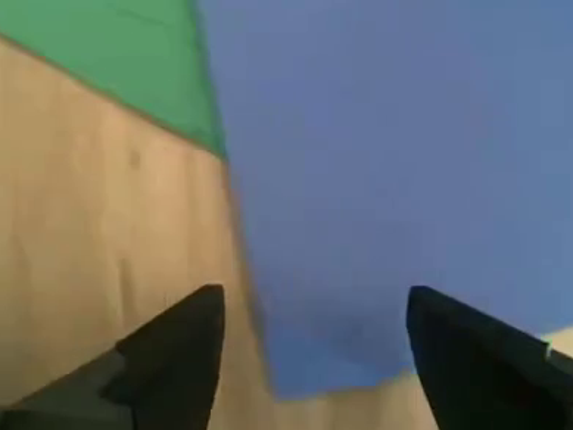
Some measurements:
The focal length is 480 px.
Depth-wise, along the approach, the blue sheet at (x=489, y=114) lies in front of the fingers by 5cm.
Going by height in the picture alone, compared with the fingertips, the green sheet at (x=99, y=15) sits higher.
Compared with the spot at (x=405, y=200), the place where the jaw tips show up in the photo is lower.
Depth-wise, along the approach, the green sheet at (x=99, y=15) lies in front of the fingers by 3cm.
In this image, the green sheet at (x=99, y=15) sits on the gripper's left.
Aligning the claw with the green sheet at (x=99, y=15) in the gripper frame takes 6cm left and 6cm up.
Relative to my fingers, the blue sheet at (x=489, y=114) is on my right.
